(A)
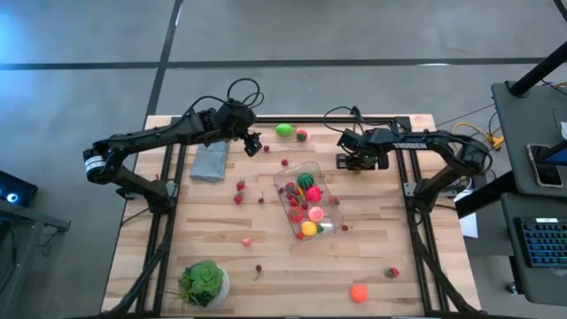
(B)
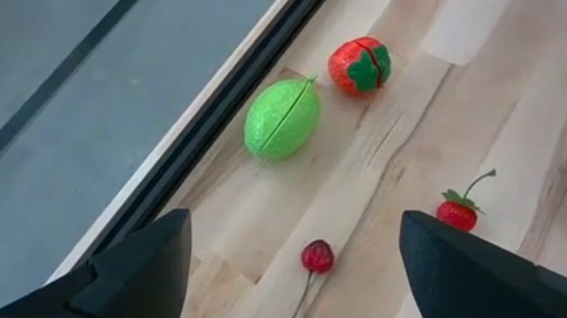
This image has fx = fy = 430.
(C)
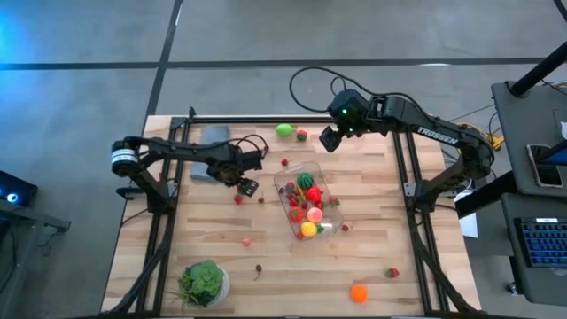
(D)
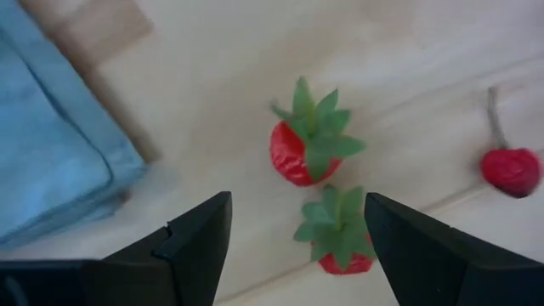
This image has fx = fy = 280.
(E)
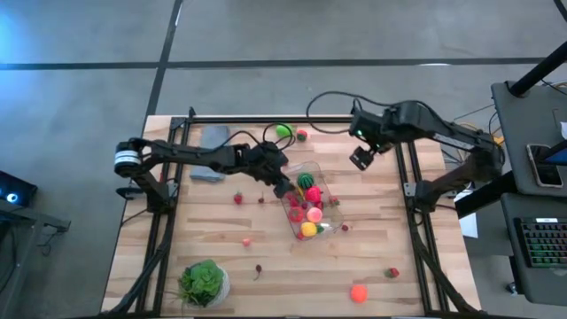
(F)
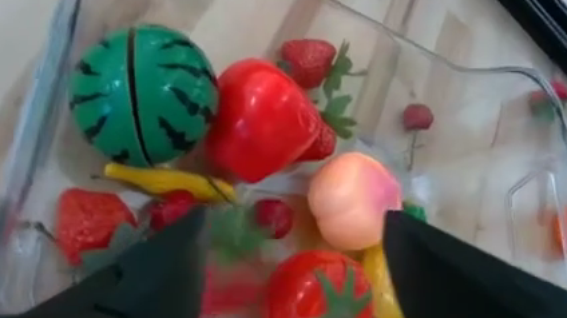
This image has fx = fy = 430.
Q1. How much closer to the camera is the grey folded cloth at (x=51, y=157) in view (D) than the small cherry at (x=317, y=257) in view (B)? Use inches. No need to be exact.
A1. 6 in

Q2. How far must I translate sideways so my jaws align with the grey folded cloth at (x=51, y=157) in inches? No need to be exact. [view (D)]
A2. left by 4 in

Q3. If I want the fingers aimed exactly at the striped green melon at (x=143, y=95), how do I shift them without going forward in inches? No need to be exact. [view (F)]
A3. left by 2 in; up by 1 in

